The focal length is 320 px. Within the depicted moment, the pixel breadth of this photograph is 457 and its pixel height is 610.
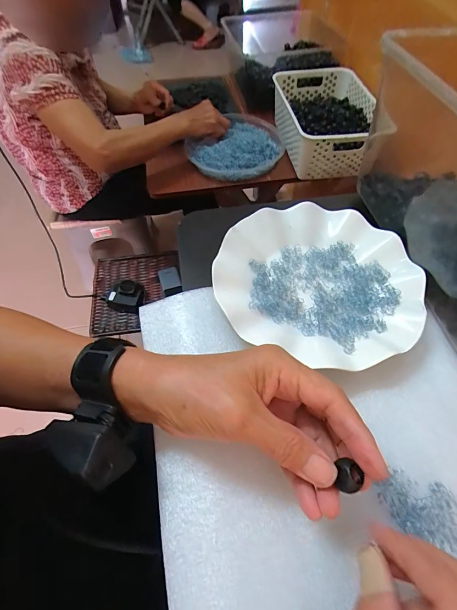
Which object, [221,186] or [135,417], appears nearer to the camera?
[135,417]

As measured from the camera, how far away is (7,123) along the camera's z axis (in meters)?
0.699

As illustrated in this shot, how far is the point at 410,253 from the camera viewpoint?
11.87 inches

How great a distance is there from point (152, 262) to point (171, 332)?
640 mm

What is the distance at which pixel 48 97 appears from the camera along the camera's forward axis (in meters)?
0.594

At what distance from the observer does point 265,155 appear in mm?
768

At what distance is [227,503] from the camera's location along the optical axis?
214 mm

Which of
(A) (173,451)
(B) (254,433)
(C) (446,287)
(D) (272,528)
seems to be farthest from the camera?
(C) (446,287)

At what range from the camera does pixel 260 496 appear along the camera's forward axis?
8.46 inches

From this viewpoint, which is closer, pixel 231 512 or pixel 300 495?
pixel 300 495

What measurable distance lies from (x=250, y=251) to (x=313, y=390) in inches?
6.87

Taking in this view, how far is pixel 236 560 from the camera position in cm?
19.9

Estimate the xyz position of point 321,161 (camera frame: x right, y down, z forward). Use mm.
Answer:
(205, -318, 709)

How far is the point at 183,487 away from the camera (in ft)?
0.733

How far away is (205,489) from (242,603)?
0.208 ft

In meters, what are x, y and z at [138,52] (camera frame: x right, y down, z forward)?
(-0.639, -1.796, 2.277)

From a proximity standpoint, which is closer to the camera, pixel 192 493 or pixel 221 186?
pixel 192 493

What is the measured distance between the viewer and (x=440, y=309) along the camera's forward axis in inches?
10.91

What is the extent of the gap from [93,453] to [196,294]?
161 millimetres

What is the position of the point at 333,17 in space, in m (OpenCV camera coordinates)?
(0.321, -0.876, 0.977)

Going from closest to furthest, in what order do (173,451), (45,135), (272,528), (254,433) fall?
(254,433), (272,528), (173,451), (45,135)

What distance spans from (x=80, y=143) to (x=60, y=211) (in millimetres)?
341

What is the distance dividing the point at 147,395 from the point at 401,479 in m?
0.180
